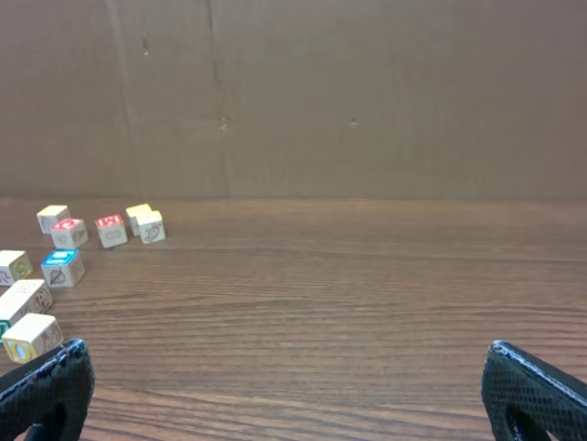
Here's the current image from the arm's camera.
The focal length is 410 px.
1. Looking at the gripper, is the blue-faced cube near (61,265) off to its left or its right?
left
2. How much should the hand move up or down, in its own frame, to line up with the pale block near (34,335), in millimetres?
down 160 millimetres
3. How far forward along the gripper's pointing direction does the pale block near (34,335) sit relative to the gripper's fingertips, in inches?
approx. 7.5 inches
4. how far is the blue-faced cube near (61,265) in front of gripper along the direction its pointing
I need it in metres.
approx. 0.297 metres
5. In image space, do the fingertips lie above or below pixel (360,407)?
above
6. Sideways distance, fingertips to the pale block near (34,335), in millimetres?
left 211 millimetres
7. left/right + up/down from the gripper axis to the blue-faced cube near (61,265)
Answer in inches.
left 9.5 inches, down 6.2 inches
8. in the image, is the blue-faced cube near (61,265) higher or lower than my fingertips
higher
